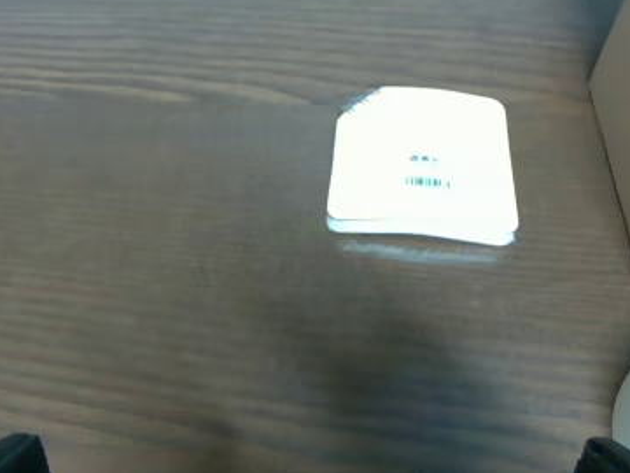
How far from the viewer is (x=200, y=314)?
0.223 metres

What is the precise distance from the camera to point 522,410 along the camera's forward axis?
198 millimetres

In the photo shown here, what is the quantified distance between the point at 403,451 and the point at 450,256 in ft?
0.278

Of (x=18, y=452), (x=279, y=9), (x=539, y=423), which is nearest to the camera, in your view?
(x=18, y=452)

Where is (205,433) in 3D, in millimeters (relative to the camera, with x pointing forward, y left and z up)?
(195, 38, -69)

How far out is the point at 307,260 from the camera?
23.8 cm

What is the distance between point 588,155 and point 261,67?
173 mm

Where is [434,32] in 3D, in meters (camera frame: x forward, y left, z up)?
(0.333, -0.068, 0.117)

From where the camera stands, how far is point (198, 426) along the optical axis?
0.196m

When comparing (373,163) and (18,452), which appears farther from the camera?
(373,163)

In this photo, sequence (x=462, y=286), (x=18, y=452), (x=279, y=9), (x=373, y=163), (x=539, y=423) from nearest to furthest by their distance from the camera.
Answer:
1. (x=18, y=452)
2. (x=539, y=423)
3. (x=462, y=286)
4. (x=373, y=163)
5. (x=279, y=9)

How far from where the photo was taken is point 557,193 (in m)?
0.258

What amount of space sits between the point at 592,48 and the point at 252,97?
19.0cm

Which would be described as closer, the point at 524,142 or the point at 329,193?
the point at 329,193

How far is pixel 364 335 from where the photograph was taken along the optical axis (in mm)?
217

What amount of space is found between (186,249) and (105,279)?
1.39 inches

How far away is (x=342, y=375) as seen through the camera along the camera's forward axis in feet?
0.678

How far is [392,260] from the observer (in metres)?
0.238

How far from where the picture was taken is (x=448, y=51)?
1.055 ft

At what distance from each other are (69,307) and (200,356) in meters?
0.060

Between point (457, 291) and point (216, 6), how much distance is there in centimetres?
23.7

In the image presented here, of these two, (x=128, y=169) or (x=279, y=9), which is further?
(x=279, y=9)

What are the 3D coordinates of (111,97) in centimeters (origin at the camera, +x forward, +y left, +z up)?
(30.4, 10.9, 7.4)
